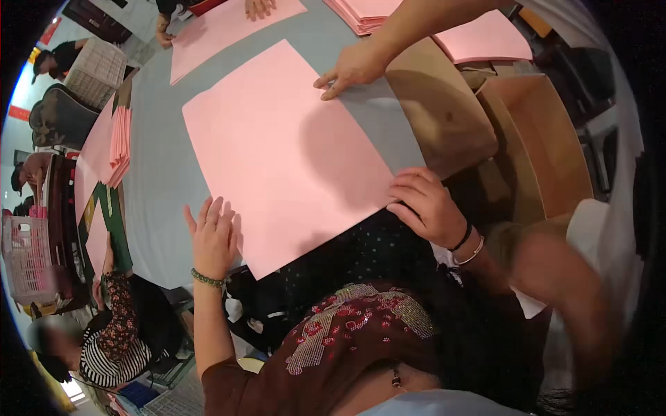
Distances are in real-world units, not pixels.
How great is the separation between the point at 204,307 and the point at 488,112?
0.761 m

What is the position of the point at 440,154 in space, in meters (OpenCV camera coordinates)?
(0.228, -0.101, 0.365)

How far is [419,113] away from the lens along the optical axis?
38.1 cm

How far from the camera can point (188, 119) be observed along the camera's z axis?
0.439 m

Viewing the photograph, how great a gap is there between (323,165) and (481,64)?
58.7 centimetres

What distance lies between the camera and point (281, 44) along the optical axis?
16.74 inches

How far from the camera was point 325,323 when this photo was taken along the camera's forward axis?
0.256 m

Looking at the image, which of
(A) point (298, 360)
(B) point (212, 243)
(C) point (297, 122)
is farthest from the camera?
(C) point (297, 122)

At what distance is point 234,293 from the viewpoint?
65.2 centimetres

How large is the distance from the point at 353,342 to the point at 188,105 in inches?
24.79

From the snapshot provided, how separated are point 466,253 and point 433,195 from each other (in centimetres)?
10.8

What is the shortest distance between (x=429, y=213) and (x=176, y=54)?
881 millimetres

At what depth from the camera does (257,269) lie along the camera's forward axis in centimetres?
41.1

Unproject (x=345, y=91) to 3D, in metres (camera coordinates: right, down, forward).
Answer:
(0.047, -0.248, 0.414)

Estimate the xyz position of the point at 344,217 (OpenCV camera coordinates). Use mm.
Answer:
(38, 21, 394)

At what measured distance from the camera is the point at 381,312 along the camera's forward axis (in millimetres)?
249

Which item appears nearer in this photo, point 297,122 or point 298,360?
point 298,360

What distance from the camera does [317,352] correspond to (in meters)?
0.215

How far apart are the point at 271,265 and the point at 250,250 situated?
54 mm

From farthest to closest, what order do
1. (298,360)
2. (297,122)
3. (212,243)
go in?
(297,122) > (212,243) > (298,360)

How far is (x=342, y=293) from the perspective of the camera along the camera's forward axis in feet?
1.146
